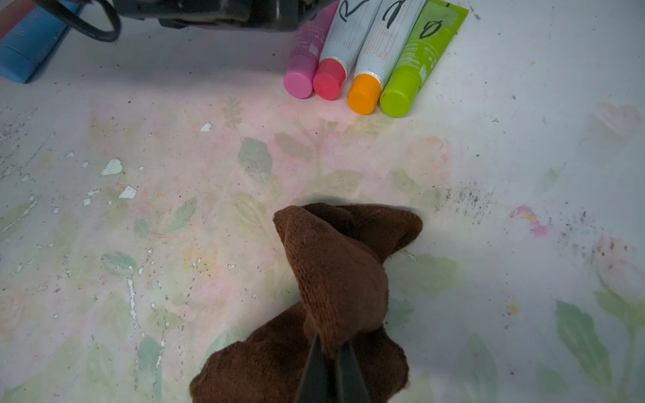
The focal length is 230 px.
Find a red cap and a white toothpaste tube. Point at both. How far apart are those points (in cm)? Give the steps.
Red cap: pixel (330, 76), depth: about 21.3 cm
White toothpaste tube: pixel (397, 14), depth: about 22.8 cm
Offset in the image plane: about 9.5 cm
Depth offset = 22.8 - 21.3 = 1.5 cm
Distance = sqrt(offset in the image plane^2 + depth offset^2) = sqrt(9.5^2 + 1.5^2) = 9.6 cm
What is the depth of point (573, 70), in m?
0.22
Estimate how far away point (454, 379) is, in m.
0.16
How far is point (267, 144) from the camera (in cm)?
22.7
